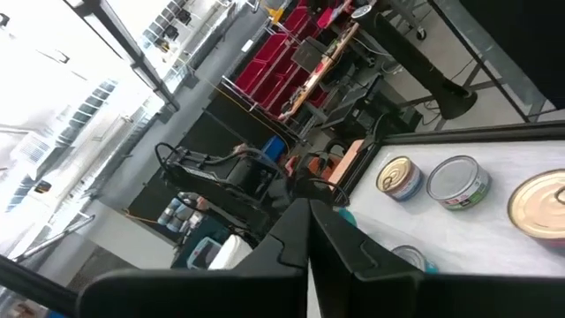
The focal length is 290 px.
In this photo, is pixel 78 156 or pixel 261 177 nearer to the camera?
pixel 261 177

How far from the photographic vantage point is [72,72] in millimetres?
3635

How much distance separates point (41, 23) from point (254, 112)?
9.239ft

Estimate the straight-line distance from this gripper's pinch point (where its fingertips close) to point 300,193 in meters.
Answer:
0.372

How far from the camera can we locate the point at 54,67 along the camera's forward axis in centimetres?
334.6

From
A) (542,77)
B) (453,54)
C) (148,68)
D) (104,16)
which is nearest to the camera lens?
(542,77)

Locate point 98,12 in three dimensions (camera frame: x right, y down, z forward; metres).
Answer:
(-1.412, -1.126, 2.154)

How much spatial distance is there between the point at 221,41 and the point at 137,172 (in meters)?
2.622

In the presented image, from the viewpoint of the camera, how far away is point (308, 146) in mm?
4505

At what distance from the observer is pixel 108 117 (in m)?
4.096

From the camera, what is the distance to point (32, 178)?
12.014 feet

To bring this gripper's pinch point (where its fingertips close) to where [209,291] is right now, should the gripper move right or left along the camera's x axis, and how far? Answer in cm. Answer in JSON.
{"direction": "left", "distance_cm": 2.0}

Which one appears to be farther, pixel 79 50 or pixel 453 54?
pixel 79 50

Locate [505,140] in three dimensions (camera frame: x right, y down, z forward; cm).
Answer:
(35.3, -3.1, 44.9)

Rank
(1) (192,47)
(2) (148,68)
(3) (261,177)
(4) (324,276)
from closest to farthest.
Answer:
(4) (324,276)
(3) (261,177)
(2) (148,68)
(1) (192,47)

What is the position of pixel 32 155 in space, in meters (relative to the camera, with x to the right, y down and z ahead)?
(-3.216, -0.070, 3.614)

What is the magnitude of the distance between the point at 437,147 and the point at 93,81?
4.609 m

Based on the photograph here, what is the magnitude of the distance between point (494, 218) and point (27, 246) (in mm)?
5171

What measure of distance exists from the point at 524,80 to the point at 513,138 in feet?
4.009

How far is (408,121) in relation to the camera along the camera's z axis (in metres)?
2.441

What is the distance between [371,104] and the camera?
2.351 meters

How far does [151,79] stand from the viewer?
12.574 ft

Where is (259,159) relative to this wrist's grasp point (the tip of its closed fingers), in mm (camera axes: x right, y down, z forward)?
(-53, -20, 403)

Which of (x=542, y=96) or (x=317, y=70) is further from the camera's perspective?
(x=317, y=70)

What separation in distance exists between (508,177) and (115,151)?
16.614 ft

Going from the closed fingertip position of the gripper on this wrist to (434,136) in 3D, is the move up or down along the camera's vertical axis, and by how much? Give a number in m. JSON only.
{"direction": "up", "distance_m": 0.068}

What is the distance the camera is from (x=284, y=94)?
4.730 meters
